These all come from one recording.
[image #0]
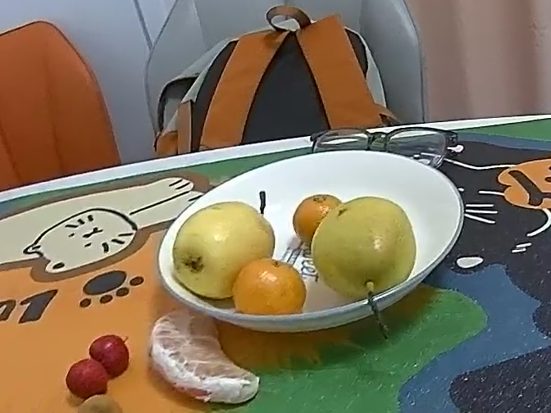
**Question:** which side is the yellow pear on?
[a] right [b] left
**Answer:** [a] right

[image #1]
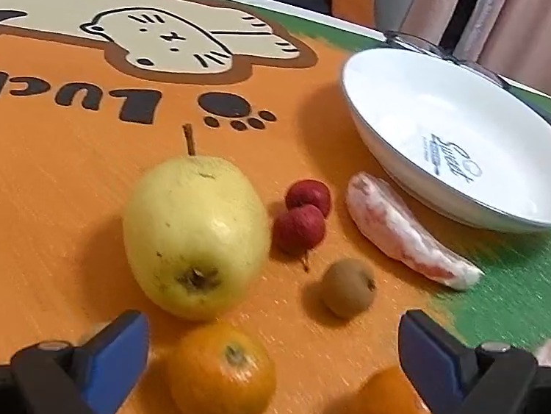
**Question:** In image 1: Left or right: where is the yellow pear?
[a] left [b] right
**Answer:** [a] left

